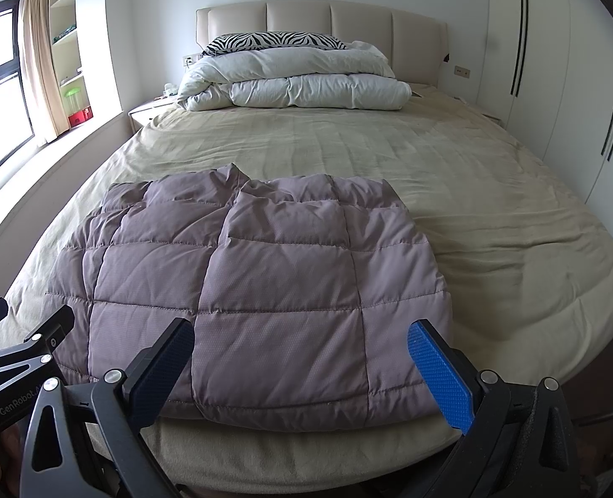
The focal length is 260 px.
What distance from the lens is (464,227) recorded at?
0.398m

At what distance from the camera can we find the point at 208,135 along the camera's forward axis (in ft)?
2.254

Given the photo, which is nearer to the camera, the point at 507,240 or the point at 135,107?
the point at 507,240

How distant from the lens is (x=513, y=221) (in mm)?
404

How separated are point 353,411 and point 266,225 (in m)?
0.200

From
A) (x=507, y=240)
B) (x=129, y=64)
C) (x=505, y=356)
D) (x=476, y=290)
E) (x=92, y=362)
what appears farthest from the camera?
(x=129, y=64)

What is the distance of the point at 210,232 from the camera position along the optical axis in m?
0.261

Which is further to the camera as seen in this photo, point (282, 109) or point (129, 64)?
point (129, 64)

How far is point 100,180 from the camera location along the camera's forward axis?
0.525m

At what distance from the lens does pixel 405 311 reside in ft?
0.757

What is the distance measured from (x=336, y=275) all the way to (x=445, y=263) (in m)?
0.207

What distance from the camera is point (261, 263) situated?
0.761ft

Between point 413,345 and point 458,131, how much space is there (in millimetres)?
990

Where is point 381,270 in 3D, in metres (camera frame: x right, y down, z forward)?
(0.078, 0.022, 0.261)

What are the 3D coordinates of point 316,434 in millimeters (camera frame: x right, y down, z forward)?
(11, 175, 198)

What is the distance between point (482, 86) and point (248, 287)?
8.519ft

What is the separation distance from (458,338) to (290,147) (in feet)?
1.813

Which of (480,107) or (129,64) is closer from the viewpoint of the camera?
(129,64)

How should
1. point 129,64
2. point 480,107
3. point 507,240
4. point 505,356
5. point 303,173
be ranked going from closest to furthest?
point 505,356 < point 507,240 < point 303,173 < point 129,64 < point 480,107

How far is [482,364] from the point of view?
23.8 cm

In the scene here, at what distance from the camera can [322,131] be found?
70.3cm

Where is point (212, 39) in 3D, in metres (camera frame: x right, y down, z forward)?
(-0.652, -1.491, 1.293)

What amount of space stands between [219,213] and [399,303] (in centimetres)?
21.8
